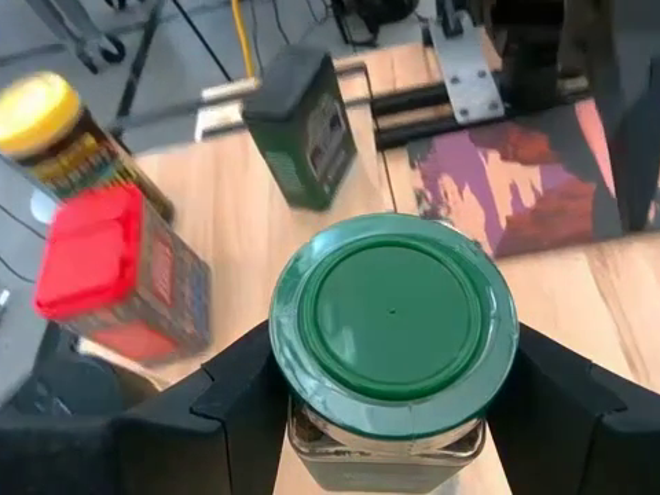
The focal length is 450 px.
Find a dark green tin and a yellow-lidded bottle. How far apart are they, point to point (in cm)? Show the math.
Dark green tin: at (303, 127), depth ≈ 23.6 cm
Yellow-lidded bottle: at (54, 138), depth ≈ 22.4 cm
Offset across the image ≈ 12.5 cm
Depth offset = 23.6 - 22.4 = 1.2 cm
Straight-line distance = √(offset across the image² + depth offset²) = √(12.5² + 1.2²) = 12.6 cm
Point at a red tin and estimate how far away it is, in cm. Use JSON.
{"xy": [123, 275], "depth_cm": 19.0}
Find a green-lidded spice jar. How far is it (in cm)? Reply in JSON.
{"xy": [393, 323], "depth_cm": 7.7}
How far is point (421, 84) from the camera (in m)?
0.52
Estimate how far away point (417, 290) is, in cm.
8.0
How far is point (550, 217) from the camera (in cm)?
40.3
